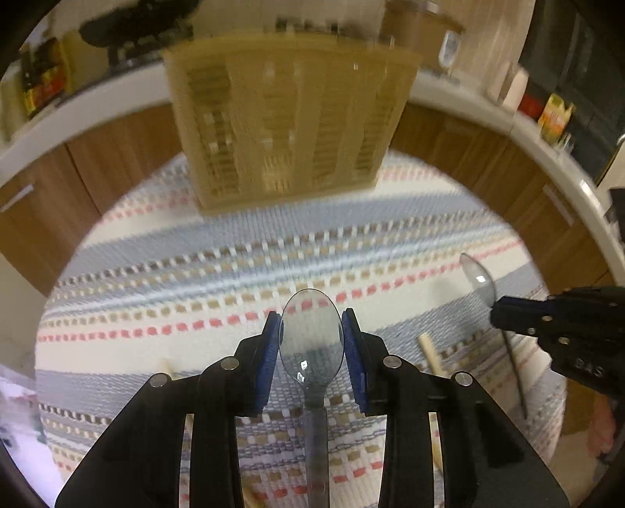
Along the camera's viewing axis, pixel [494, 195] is 62 centimetres out.
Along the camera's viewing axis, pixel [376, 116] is 17 centimetres out.
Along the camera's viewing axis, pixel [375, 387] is 7 centimetres out.
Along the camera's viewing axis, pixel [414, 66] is 13 centimetres out.
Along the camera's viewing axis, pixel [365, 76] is 13 centimetres out.
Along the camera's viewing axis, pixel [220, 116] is 13 centimetres out.
